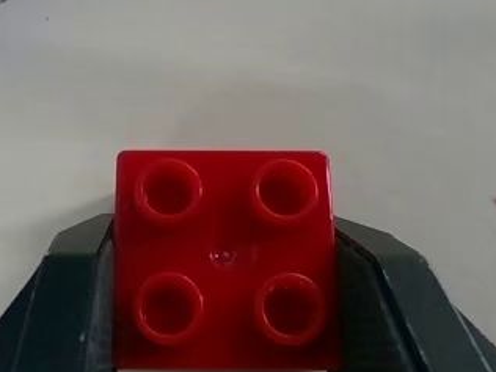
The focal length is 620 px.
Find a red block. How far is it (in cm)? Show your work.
Pixel: (225, 234)
Edge pixels: (226, 151), (226, 368)
Size in the image = 368 − 151 = 217 px
Actual size ≈ 3.2 cm
Depth = focal length × actual size / size in the image = 620 × 3.2 / 217 = 9.1 cm
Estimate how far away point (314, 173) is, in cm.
9.5
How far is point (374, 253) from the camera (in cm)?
8.1
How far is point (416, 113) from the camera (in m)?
0.118
